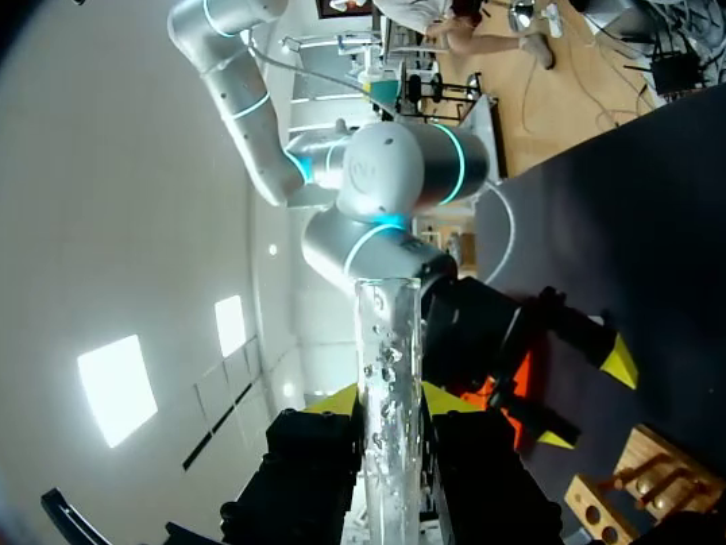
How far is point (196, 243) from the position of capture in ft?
7.914

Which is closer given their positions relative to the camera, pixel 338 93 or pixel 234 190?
pixel 234 190

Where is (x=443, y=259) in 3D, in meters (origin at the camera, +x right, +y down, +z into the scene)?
(0.075, -0.012, 0.263)

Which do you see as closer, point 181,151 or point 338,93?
point 181,151

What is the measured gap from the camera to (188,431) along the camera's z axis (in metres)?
1.838

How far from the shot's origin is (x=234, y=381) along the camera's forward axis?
289.8 cm

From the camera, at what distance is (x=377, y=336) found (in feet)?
0.310

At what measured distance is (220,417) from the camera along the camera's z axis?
243.2 centimetres

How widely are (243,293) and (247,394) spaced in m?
1.289

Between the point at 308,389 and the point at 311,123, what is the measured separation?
210.61 inches

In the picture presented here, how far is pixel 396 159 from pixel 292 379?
5.208 meters

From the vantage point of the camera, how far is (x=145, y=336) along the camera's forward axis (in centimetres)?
159.0

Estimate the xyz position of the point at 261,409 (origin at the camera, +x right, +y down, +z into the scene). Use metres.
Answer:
(-1.457, 1.887, 3.506)

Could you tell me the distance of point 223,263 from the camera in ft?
9.695

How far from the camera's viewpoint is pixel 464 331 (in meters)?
0.217

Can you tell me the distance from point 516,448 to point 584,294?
33.4 cm

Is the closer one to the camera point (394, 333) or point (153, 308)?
point (394, 333)

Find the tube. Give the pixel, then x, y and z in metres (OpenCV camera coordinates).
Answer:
(387, 441), at (0.008, 0.061, 0.090)
